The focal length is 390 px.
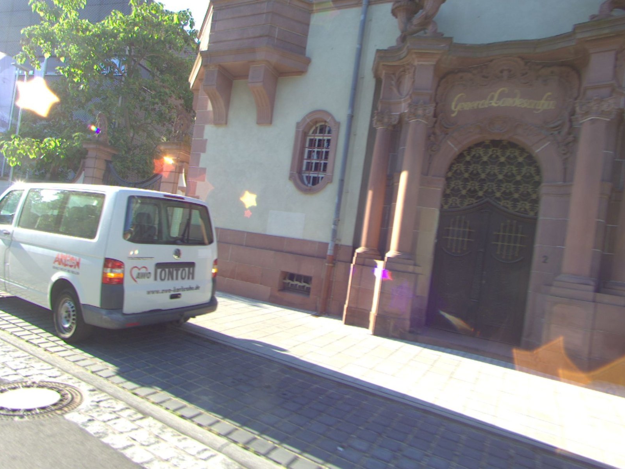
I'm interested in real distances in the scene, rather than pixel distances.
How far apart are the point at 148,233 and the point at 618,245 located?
24.6 feet

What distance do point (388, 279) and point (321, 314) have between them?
71.9 inches

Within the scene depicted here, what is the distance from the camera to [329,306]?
8.20 m

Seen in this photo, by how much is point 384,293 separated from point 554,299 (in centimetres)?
258

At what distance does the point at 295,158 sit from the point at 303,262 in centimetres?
231

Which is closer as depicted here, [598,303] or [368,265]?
[598,303]

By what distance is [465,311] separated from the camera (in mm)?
7583

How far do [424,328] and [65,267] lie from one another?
6288mm

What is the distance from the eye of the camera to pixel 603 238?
6.41 metres

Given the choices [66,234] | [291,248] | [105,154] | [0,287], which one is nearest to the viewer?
[66,234]

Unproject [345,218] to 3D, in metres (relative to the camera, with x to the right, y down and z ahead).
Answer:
(0.69, -0.32, 8.31)

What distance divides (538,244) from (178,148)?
33.6ft

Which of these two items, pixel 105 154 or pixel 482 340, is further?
pixel 105 154

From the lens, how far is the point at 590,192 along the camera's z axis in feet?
19.7

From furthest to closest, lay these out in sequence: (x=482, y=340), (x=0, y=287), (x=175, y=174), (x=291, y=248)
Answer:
(x=175, y=174) → (x=291, y=248) → (x=482, y=340) → (x=0, y=287)

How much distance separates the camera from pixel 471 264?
300 inches

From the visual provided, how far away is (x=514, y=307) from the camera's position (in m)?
7.24

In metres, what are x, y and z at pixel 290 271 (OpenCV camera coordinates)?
(-0.49, 0.81, 8.63)

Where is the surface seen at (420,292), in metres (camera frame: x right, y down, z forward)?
(2.09, 1.09, 7.51)

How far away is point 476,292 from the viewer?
7488 millimetres

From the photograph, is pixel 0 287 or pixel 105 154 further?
pixel 105 154

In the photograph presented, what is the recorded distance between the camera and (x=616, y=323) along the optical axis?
589 centimetres

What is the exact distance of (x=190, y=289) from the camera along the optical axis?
5.15 meters
